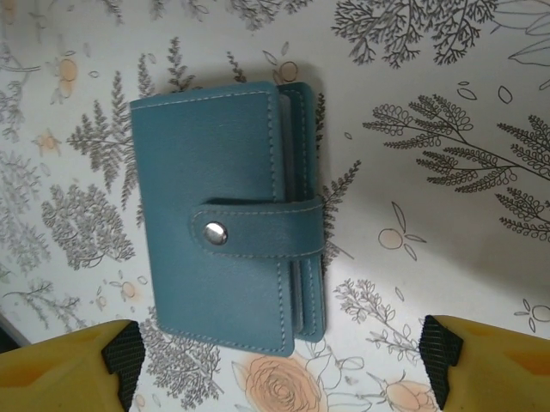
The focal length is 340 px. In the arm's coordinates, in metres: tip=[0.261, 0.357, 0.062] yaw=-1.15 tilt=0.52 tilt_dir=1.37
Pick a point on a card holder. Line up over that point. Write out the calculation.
Card holder: at (226, 156)
Spot straight below the gripper: (323, 284)
Error right in the picture ≈ -0.032 m
Error up in the picture ≈ 0.049 m
Picture right, in the arm's axes = (cos(yaw), sin(yaw)) = (cos(-1.15), sin(-1.15)) = (0.408, -0.913)
Picture up, in the arm's axes = (-sin(yaw), cos(yaw)) = (0.913, 0.408)
Move = error right × picture right + error up × picture up = -0.032 × (0.408, -0.913) + 0.049 × (0.913, 0.408) = (0.032, 0.049) m
New position = tip + move = (0.261, 0.357) + (0.032, 0.049) = (0.293, 0.406) m
Length of the move = √(0.032² + 0.049²) = 0.059 m
Lined up before the move (within 0.02 m)? 0.059 ≥ 0.02, so no
